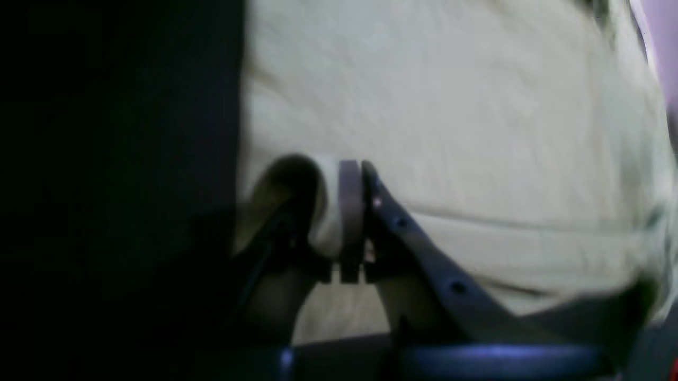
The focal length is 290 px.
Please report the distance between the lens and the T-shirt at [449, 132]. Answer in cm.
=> roughly 22.9 centimeters
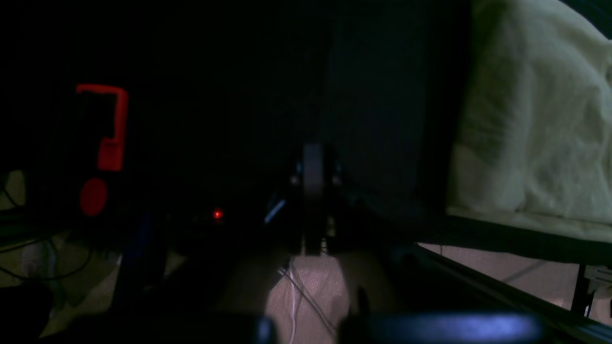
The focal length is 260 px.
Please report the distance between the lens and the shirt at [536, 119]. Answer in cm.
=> roughly 20.1 centimeters
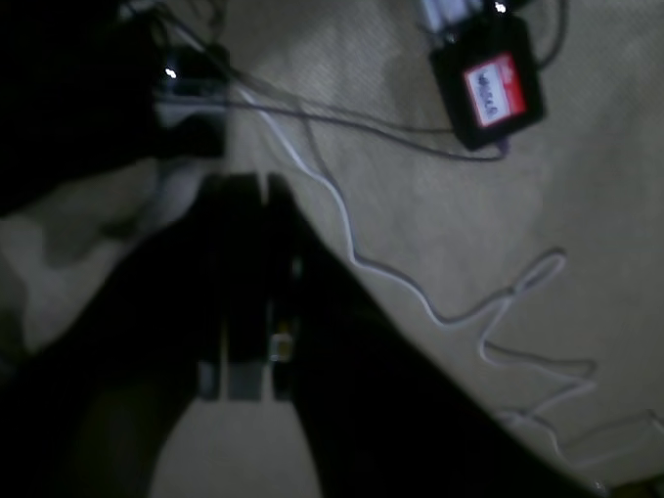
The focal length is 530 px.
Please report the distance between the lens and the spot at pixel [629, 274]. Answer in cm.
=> roughly 91.8 centimeters
